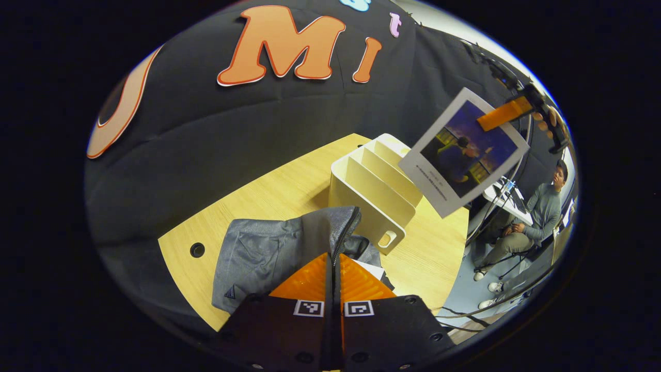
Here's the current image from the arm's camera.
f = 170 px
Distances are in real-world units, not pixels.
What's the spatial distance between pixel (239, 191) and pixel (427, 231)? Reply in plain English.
Best guess: 680 millimeters.
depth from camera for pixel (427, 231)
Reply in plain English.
Close to 473 millimeters.
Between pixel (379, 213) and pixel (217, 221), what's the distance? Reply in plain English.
That's roughly 481 millimeters.
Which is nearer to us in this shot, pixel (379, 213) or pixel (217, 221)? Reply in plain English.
I'd say pixel (379, 213).
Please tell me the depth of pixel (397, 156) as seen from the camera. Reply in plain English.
It's roughly 525 millimeters from the lens.
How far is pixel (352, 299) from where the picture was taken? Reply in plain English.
That's 73 millimeters.
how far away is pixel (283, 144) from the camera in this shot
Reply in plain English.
The camera is 574 millimeters from pixel (283, 144).
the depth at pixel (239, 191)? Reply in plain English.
Approximately 537 millimeters.
